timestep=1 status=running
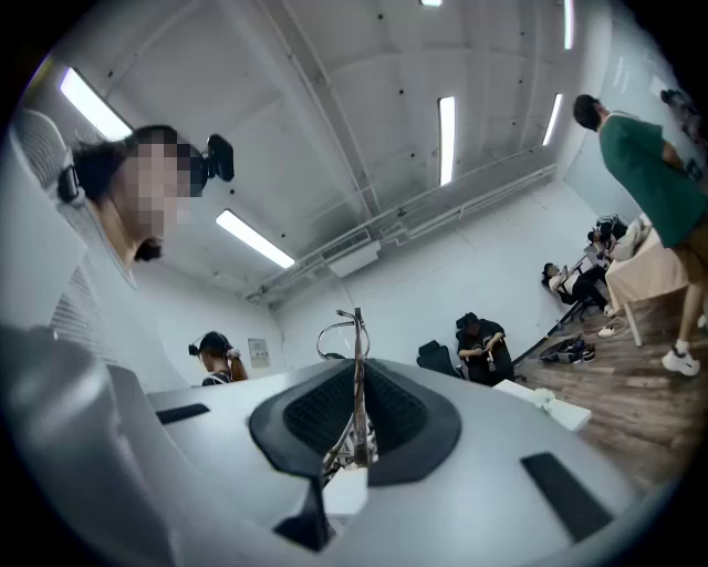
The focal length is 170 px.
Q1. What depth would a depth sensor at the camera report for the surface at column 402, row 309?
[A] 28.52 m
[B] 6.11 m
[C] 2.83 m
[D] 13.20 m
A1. [C] 2.83 m

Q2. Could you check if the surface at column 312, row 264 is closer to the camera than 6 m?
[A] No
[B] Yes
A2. [B] Yes

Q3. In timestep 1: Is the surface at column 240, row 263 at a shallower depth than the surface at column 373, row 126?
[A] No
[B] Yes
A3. [A] No

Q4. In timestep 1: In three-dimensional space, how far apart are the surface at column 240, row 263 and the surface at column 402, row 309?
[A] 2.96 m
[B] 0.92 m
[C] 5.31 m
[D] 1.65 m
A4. [A] 2.96 m

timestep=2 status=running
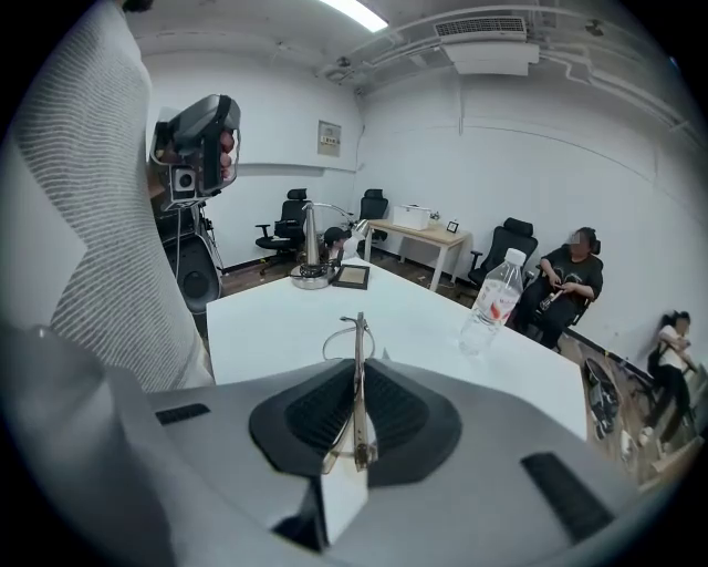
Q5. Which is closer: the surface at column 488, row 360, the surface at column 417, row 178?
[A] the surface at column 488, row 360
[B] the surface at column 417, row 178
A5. [A] the surface at column 488, row 360

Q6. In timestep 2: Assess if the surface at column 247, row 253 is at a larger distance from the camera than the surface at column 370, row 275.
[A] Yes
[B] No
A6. [A] Yes

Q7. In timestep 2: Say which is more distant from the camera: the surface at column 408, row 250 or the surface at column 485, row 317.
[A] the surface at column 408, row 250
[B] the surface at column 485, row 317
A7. [A] the surface at column 408, row 250

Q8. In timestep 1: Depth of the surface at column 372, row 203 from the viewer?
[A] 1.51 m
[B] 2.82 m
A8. [B] 2.82 m

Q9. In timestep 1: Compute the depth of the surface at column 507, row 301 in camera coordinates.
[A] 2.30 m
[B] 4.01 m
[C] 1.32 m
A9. [A] 2.30 m

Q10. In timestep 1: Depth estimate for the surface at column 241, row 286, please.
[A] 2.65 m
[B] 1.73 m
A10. [A] 2.65 m

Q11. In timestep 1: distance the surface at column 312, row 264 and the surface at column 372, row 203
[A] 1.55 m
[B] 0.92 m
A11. [A] 1.55 m

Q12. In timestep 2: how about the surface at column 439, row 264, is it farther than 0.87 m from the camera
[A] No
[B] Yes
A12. [B] Yes

